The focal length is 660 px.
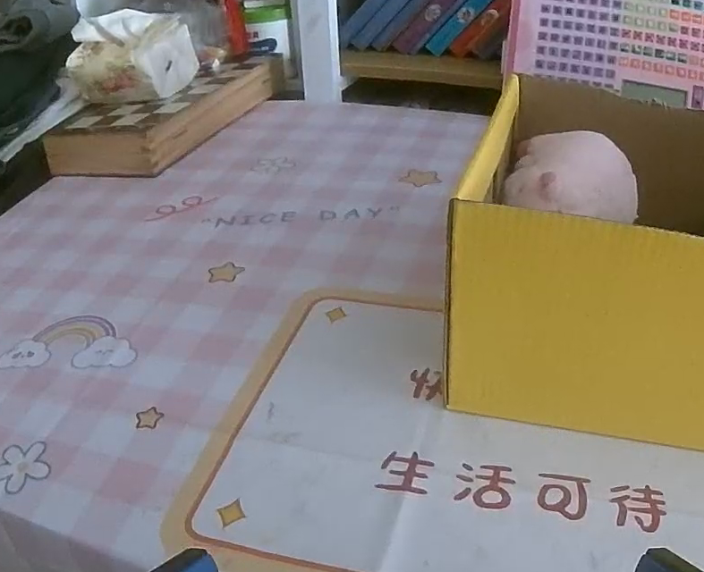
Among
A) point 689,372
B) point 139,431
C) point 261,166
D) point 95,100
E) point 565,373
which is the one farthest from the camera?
point 95,100

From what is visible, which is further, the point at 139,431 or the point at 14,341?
the point at 14,341

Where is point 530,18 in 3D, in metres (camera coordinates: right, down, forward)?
(0.179, -0.290, 0.653)

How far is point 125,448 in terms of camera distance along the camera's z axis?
32.8cm

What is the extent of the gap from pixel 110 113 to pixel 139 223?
0.198m

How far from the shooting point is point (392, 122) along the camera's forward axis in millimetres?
696

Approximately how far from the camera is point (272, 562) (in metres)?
0.264

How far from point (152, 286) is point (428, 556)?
282 millimetres

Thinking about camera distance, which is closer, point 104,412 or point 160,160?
point 104,412

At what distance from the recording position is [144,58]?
63.4cm

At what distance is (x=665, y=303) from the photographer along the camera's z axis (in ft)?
0.840

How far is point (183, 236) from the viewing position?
0.513 metres

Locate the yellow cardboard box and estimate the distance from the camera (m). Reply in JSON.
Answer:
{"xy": [679, 339], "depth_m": 0.263}

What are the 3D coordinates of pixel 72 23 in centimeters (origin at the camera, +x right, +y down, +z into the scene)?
(-36.3, -34.9, 76.6)

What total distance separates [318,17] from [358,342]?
48.1 centimetres

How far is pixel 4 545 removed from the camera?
0.309 m

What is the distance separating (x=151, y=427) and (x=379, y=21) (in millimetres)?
617

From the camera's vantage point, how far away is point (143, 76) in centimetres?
64.4
